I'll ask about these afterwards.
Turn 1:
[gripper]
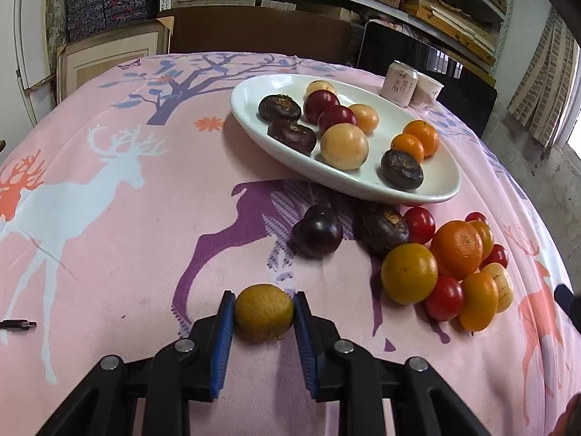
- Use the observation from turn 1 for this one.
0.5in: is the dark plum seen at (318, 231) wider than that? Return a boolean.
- true
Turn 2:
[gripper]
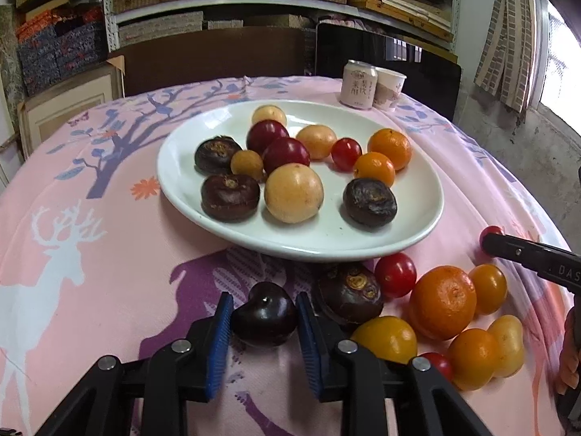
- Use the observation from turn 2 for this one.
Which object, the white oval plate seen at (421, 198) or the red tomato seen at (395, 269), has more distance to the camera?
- the white oval plate
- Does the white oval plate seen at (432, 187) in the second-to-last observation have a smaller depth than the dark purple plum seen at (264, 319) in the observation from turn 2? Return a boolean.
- false
